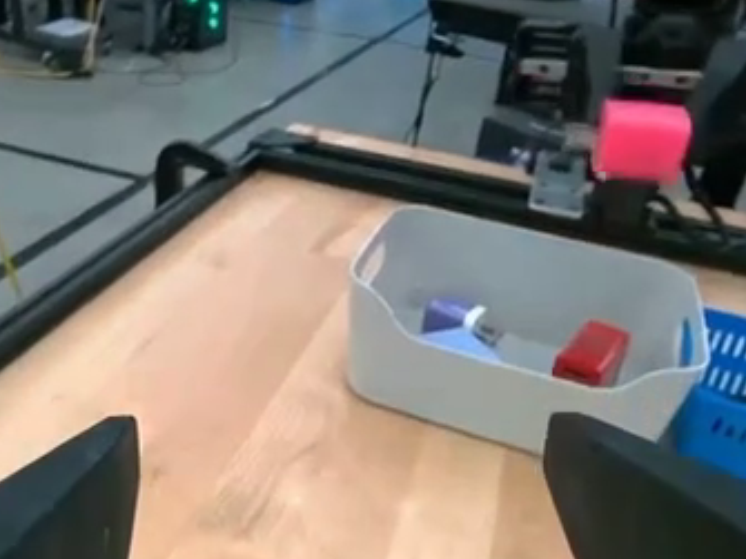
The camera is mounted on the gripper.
Q1. If you rotated this photo by 180 degrees, would the red block near (591, 357) be the lower of the two, compared with the pink plug block near (646, 128)?
A1. no

Q2. After a horizontal flip (left swapped with right), which half of the image would the pink plug block near (646, 128) be in, left or right?
A2. left

Q3. If this photo were rotated a quarter turn anticlockwise, which part would the pink plug block near (646, 128) end up in, top or bottom?
A3. top

